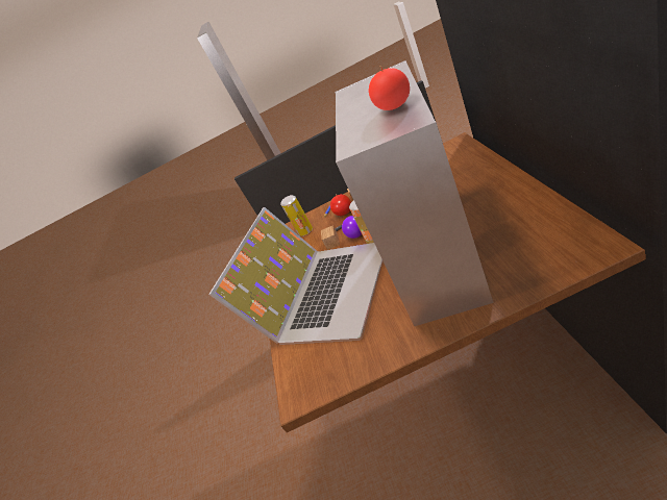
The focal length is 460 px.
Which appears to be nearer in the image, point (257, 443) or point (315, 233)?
point (315, 233)

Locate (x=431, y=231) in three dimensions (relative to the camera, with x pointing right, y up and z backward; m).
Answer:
(0.185, 0.034, -0.864)

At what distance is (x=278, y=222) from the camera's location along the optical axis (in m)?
1.329

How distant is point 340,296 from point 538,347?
2.954 ft

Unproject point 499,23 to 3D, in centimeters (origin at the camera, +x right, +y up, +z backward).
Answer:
(39.3, 53.5, -108.5)

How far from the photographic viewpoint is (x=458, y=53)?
1.399 metres

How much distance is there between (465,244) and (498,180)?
1.640 feet

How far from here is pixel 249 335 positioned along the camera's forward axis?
7.896ft

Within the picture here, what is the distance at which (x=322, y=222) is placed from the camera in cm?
152.7

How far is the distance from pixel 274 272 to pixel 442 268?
0.494 metres

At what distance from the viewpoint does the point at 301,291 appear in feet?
4.148

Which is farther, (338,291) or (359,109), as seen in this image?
(338,291)

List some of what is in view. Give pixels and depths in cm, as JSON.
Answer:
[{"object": "ball", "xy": [350, 228], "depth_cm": 133.1}, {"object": "block", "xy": [329, 238], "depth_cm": 136.4}, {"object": "can", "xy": [296, 216], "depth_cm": 145.9}, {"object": "laptop", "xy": [299, 285], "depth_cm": 127.3}]

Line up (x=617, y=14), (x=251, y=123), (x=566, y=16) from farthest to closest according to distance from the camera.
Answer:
(x=251, y=123), (x=566, y=16), (x=617, y=14)

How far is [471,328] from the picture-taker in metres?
0.944

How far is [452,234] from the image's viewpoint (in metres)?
0.868

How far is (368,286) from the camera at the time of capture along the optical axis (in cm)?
116.0

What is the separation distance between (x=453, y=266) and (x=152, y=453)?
178.2 cm
